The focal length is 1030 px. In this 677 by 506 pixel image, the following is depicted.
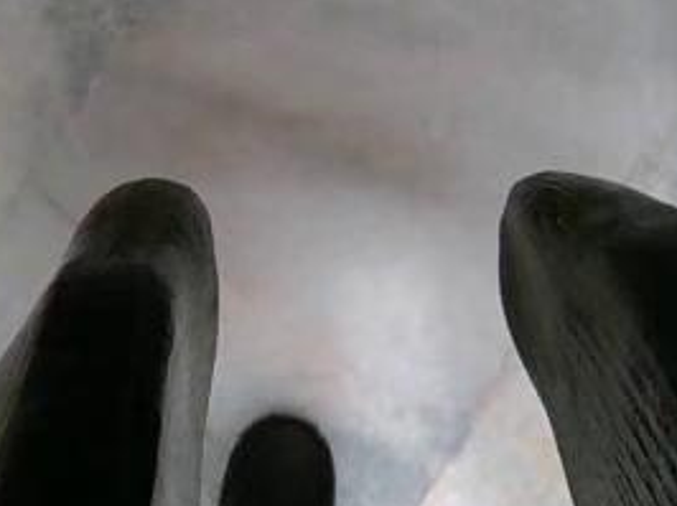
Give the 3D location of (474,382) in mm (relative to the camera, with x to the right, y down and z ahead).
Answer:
(84, 81, 670)

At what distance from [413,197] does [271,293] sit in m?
0.11

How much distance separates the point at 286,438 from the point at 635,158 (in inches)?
11.30

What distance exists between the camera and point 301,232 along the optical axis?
670 millimetres

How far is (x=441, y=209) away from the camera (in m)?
0.67

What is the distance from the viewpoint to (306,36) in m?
0.67

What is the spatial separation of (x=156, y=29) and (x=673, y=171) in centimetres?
35.1

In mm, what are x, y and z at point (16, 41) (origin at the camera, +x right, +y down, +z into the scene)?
(-217, -141, 666)

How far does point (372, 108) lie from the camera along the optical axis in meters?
0.67

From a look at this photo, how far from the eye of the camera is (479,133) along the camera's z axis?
677 millimetres

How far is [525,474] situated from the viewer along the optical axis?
26.32 inches

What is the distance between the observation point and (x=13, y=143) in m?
0.66

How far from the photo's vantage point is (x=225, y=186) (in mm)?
669

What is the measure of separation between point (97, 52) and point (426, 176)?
23.3 centimetres

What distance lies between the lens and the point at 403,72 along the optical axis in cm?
67.6

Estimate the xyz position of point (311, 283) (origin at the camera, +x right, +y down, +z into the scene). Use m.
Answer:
(-0.019, 0.019, 0.669)
